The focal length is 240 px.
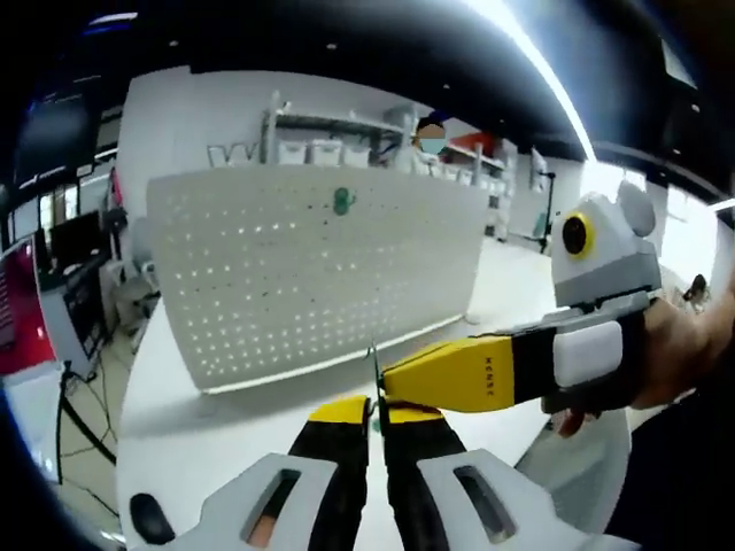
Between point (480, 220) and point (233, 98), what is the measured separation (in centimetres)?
286.7

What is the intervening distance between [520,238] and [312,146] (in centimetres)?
211.6

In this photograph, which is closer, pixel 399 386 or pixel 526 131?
pixel 399 386

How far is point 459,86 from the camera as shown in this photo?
95.78 inches

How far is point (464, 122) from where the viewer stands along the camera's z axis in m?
3.492

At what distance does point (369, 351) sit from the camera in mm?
516

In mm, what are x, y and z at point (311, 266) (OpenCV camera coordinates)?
(-95, -22, 379)

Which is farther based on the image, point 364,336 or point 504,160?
point 504,160

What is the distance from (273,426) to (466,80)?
3773 millimetres

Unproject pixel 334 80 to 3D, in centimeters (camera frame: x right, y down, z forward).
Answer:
(-46.6, -253.9, 230.6)

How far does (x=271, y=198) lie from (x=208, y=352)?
10.54 inches

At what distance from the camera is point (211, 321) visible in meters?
0.315

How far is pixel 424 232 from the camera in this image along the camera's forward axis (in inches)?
19.08

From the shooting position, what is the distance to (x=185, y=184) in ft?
0.759

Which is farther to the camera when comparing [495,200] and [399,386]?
[495,200]

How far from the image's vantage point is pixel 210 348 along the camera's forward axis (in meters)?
0.325

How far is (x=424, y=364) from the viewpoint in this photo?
0.082 m

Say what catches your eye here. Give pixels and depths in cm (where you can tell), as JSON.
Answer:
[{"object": "white perforated pegboard panel", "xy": [310, 270], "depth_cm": 38.0}, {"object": "thin upright metal hook wire", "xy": [373, 350]}, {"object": "white bench", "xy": [208, 442], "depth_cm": 25.3}]
